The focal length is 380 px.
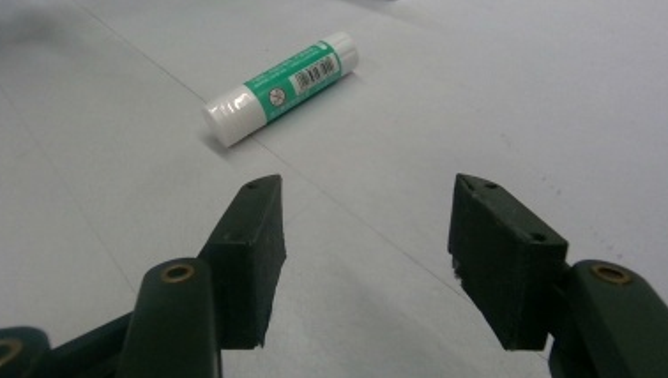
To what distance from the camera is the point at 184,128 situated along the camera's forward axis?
22.9 cm

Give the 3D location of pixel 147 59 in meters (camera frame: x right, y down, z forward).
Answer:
(-0.139, -0.097, 0.283)

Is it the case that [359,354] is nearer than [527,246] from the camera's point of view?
No

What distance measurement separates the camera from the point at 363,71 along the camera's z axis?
243 mm

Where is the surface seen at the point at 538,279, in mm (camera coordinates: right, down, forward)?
(38, 17, 72)

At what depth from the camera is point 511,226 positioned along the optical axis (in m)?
0.07

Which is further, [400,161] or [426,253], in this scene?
[400,161]

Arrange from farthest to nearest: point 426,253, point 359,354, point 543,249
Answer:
point 426,253
point 359,354
point 543,249

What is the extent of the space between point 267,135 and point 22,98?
0.639ft

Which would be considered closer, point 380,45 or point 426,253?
point 426,253

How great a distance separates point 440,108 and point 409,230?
82 mm

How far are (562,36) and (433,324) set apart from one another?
210 millimetres

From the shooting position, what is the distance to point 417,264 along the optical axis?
0.16m

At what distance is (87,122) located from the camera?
0.798 feet

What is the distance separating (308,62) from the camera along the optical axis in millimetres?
215

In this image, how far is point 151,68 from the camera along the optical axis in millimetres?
274

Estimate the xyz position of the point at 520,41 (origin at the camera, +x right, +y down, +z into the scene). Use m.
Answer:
(0.120, -0.095, 0.245)

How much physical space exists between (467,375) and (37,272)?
0.19 meters

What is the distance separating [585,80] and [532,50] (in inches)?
1.51

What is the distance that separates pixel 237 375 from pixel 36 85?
0.27 m

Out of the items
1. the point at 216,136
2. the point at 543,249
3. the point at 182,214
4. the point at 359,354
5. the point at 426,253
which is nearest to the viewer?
the point at 543,249

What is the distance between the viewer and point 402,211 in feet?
0.58

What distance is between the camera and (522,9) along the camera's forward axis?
0.27 m
